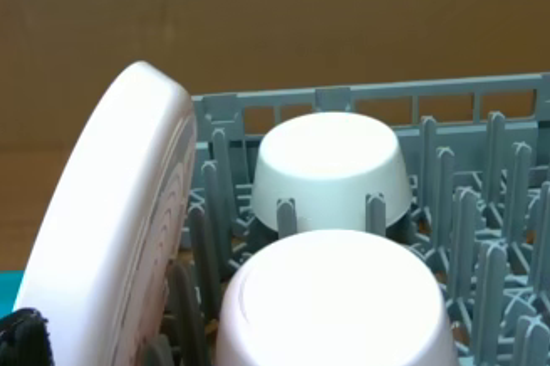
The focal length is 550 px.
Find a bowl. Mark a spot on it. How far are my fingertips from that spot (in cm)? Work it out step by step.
Where the fingertips would meet: pixel (305, 340), depth: about 9.5 cm
Bowl: pixel (336, 355), depth: about 21.0 cm
Ahead = object depth - fingertip depth = 21.0 - 9.5 = 11.5 cm
Right of the fingertips: about 1.1 cm
Down from the fingertips: about 4.8 cm
Straight-line distance = sqrt(ahead^2 + right^2 + down^2) = sqrt(11.5^2 + 1.1^2 + 4.8^2) = 12.5 cm
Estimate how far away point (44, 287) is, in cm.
13.1
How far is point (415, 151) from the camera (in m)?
0.46
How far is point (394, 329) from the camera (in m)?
0.22
